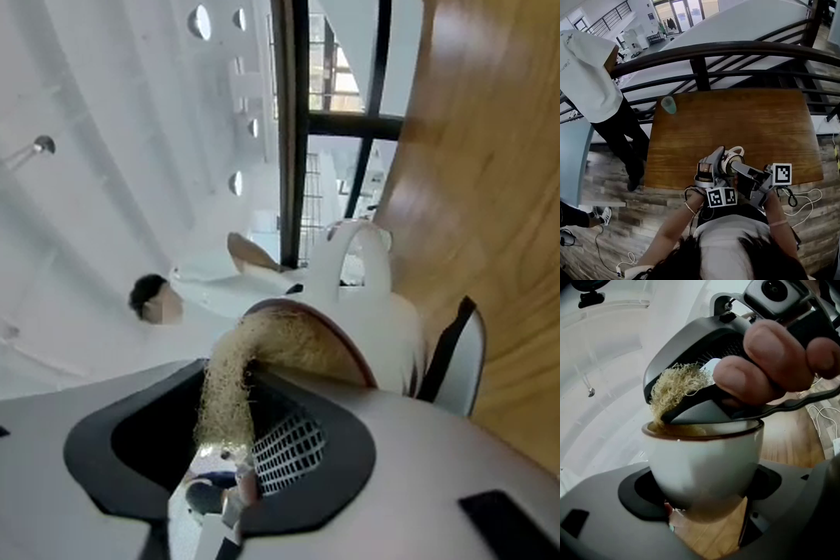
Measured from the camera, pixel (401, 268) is 0.50 m away.
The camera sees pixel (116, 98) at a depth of 2.10 m.
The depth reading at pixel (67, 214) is 1.95 m.
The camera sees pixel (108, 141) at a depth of 2.24 m.
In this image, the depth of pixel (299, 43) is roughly 0.35 m.
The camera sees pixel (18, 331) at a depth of 1.54 m.
